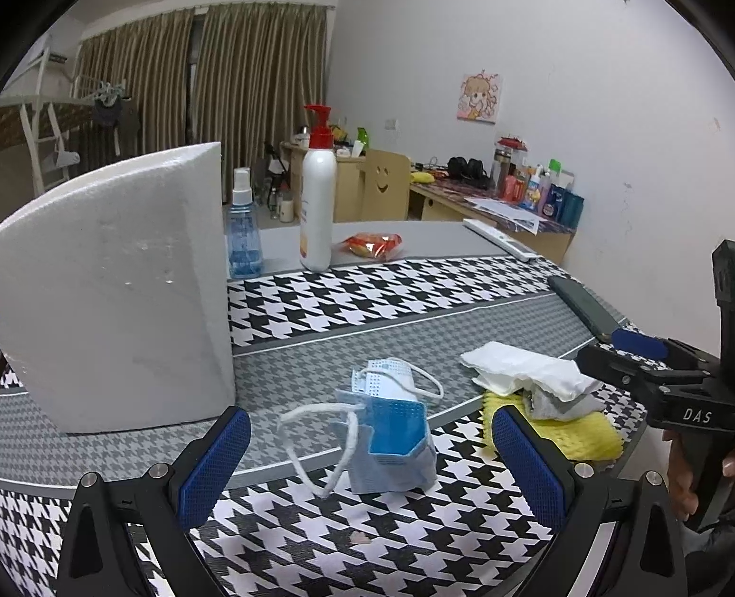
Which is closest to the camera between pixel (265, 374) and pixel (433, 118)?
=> pixel (265, 374)
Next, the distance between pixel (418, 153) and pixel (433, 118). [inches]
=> around 11.1 inches
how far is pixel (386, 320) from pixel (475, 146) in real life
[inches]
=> around 59.0 inches
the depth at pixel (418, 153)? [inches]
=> around 71.1 inches
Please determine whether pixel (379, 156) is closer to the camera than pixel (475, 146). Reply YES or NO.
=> YES
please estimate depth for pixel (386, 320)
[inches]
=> around 11.2 inches
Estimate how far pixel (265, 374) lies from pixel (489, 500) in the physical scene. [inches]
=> around 7.2 inches
